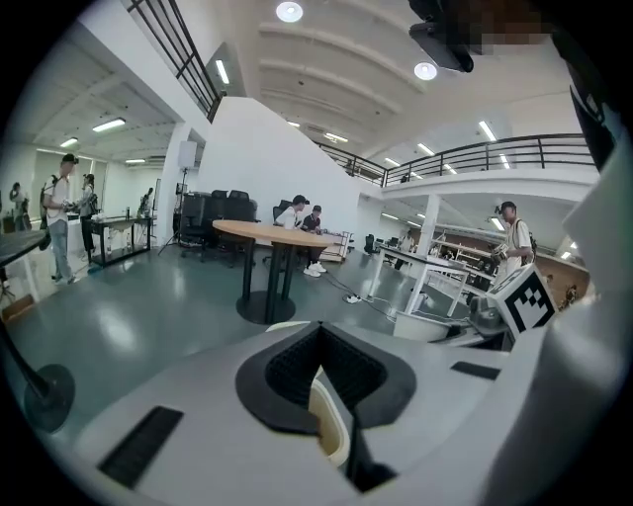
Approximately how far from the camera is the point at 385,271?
3.75 meters

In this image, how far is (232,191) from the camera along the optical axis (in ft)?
7.07

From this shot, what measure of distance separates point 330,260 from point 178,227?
3.18 m

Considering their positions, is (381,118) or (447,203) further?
(381,118)

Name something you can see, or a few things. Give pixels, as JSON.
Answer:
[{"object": "round wooden table", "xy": [273, 234]}]

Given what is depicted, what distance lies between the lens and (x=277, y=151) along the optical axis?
2858 mm

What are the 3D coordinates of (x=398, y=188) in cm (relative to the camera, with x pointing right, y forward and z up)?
(254.3, 412.8, 198.7)

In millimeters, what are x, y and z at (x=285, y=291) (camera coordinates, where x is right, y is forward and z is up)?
(-319, 1472, -402)

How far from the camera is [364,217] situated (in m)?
5.90

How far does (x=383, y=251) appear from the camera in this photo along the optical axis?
1.87 metres

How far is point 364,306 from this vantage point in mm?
1694

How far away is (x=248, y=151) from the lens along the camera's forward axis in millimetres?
2715

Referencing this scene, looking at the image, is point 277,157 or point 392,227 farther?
point 392,227

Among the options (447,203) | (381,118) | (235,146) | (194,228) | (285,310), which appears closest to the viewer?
(285,310)

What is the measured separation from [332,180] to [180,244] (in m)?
3.45

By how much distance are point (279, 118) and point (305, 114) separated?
4.02 metres

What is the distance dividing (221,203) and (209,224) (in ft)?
1.83

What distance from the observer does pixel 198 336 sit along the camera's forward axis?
766mm
